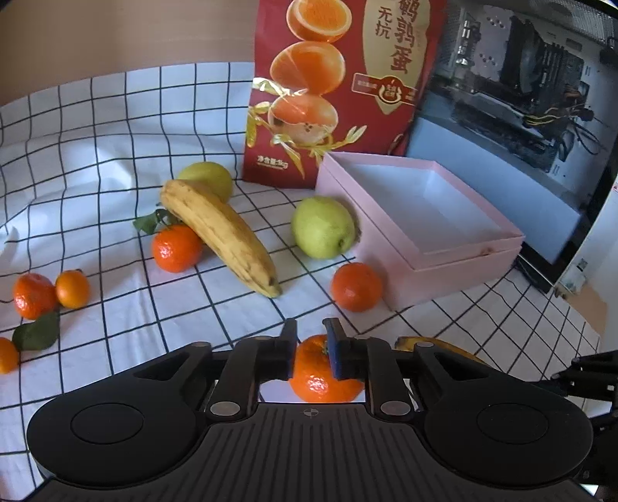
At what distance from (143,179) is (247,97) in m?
0.188

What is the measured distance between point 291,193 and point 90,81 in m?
0.315

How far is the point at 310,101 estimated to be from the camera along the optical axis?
1.025 feet

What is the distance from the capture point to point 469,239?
1.168ft

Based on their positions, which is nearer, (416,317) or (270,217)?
(416,317)

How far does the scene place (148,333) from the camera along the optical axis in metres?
0.190

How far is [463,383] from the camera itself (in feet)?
0.207

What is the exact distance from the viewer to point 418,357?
0.088 meters

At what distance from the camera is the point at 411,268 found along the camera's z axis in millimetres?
220

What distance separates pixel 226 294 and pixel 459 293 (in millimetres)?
237

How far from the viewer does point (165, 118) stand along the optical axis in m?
0.319

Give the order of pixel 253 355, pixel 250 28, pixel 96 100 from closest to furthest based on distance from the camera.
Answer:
pixel 253 355
pixel 96 100
pixel 250 28

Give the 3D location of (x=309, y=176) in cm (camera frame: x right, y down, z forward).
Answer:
(0.0, -10.4, 37.6)

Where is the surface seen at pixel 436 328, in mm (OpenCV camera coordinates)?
(116, 67, 242)

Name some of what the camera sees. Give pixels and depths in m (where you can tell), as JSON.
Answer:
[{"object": "leafy mandarin", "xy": [176, 248], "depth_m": 0.223}, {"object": "green apple", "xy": [323, 227], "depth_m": 0.254}, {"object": "open pink box", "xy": [455, 267], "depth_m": 0.236}, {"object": "checked cloth", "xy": [116, 155], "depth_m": 0.259}, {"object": "yellow pear", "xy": [207, 178]}, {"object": "upright red bag", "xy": [332, 89], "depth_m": 0.308}]

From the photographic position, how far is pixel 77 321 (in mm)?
178

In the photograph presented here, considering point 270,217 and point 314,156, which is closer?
point 270,217

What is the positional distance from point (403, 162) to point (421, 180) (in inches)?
2.07
